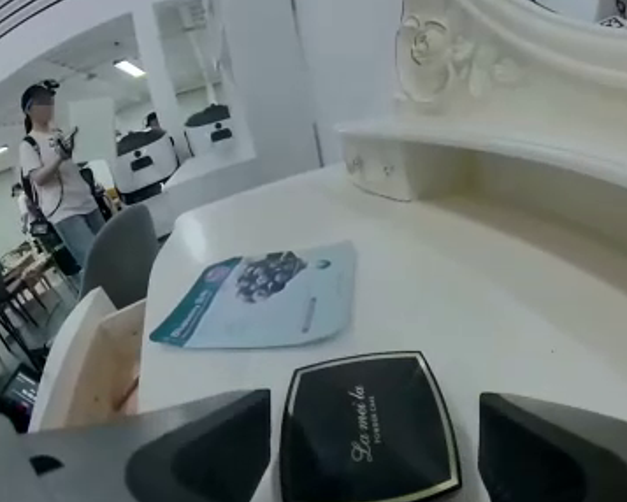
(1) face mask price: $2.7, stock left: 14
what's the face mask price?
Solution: it's $2.7
(2) How far off is the spot at [383, 325] from the compact at [366, 434]? No need to be exact.
Solution: 8 cm
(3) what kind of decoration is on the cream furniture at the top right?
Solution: it has a raised, carved flower design.
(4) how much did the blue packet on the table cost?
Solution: i can't tell what it cost from the photo.
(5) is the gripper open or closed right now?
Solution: it's open, with a jaw on either side of the black case.
